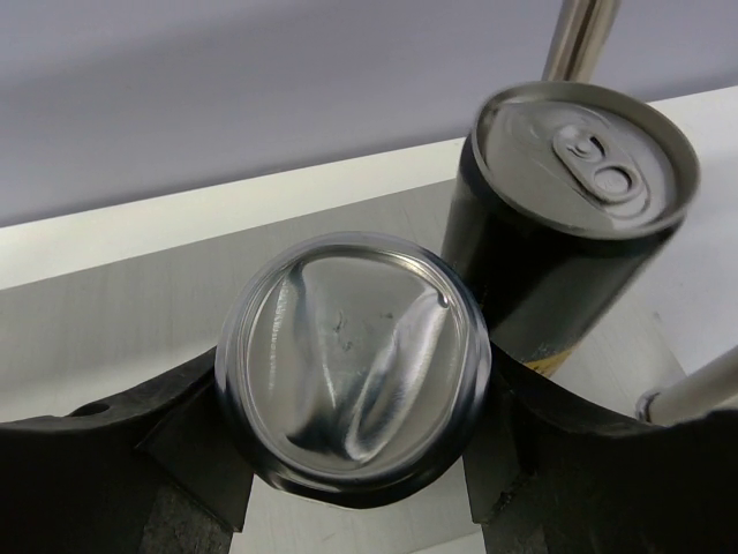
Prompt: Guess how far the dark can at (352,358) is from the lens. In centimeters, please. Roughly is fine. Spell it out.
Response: Ten centimetres

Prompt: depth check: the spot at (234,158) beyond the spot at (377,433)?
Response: Yep

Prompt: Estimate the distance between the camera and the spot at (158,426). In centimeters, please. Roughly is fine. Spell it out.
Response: Seven centimetres

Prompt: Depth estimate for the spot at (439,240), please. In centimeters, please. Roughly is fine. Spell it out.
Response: Twenty-eight centimetres

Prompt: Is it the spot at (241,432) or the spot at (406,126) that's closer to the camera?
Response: The spot at (241,432)

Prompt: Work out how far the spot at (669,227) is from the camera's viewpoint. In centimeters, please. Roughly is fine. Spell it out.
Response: Ten centimetres

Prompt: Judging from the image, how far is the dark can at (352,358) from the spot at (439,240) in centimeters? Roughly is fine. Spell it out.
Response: Nineteen centimetres

